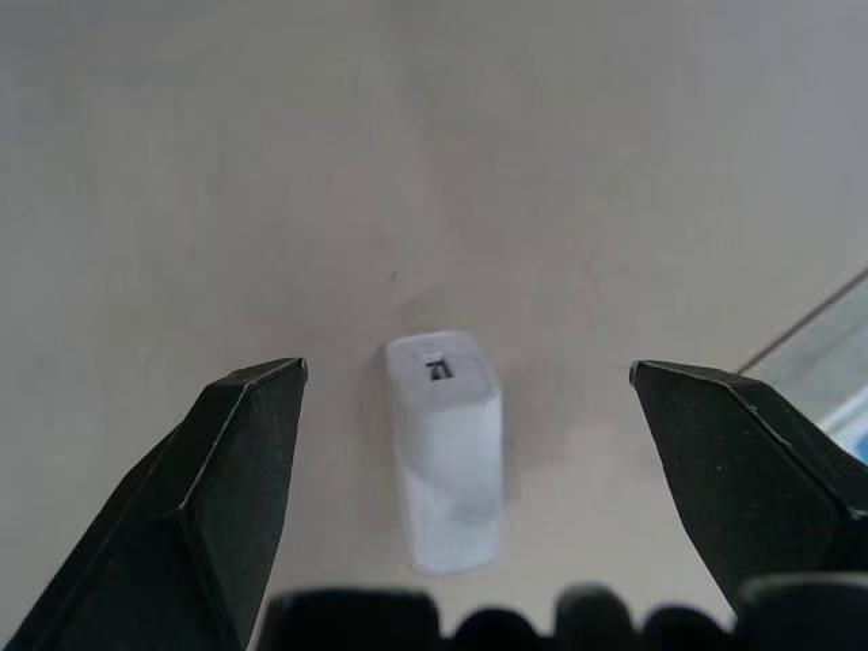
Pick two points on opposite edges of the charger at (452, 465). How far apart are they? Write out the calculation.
Real size: about 5.9 cm
Edges: (438, 331), (464, 570)
Size in the image = sqrt((464 - 438)^2 + (570 - 331)^2) = 240 px
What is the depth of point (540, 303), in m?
0.144
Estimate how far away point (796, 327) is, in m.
0.163
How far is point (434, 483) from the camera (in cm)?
11.8
